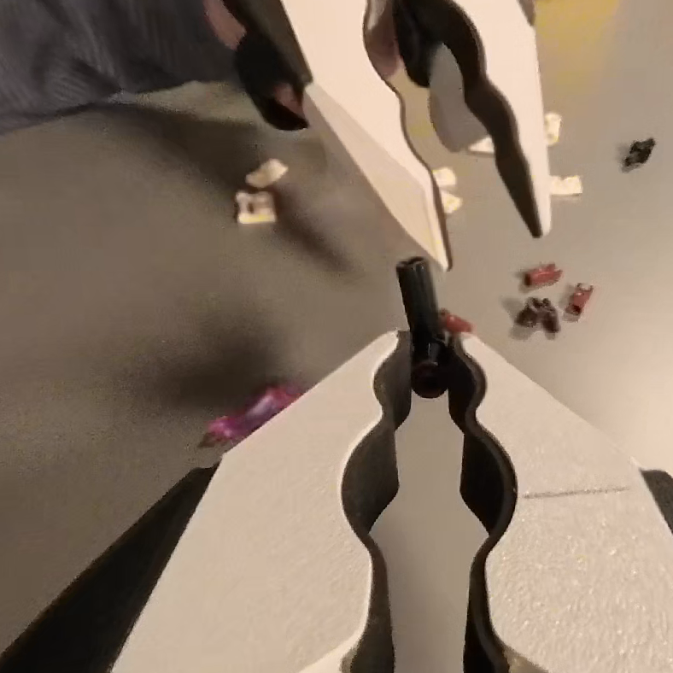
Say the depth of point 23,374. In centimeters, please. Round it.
I'd estimate 24 cm.
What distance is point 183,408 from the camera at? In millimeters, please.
Roughly 223 mm.
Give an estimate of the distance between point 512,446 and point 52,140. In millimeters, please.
~301 mm
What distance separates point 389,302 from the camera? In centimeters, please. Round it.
25 cm, roughly.
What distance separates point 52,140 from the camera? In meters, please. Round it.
Roughly 0.34 m from the viewpoint.
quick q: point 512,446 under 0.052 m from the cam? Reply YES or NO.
NO
